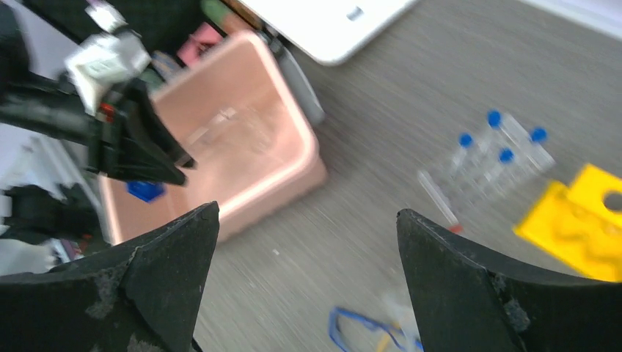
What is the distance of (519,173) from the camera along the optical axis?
1.305 feet

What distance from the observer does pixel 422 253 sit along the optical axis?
0.115 metres

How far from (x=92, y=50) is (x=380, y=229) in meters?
0.377

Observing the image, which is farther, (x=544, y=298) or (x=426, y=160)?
(x=426, y=160)

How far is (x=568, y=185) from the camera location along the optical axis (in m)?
0.378

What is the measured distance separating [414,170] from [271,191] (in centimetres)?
21.0

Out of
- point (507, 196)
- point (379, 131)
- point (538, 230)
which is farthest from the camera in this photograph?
point (379, 131)

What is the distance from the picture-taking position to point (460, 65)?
0.456m

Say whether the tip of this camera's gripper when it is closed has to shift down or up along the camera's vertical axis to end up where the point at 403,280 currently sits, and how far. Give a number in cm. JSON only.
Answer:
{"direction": "down", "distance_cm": 11.9}

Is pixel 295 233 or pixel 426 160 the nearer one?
pixel 426 160

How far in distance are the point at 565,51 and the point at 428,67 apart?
6.71 inches

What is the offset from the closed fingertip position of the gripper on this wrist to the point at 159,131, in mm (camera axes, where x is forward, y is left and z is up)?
(215, 174, 69)

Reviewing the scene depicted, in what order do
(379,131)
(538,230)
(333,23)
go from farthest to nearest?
(333,23) > (379,131) > (538,230)

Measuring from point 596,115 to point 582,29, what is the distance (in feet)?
0.401

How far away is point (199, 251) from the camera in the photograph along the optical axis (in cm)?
12.6

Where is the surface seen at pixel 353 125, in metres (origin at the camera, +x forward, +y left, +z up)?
(0.490, -0.062, 0.080)

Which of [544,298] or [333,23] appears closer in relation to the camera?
[544,298]

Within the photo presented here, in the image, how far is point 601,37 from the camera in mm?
405

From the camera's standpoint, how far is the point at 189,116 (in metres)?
0.491

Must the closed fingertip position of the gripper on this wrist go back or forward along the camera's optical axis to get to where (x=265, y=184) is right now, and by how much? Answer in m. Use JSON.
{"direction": "forward", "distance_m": 0.200}

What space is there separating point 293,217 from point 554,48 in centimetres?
42.9

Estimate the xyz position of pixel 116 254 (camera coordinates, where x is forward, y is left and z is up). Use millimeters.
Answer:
(87, 54, -21)

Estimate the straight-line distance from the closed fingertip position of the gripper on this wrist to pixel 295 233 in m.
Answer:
0.337

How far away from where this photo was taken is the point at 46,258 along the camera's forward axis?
638 mm

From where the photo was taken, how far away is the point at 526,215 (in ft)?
1.266

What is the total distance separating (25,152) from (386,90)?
842 mm

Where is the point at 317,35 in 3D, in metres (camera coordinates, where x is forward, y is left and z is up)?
(0.501, -0.008, 0.224)
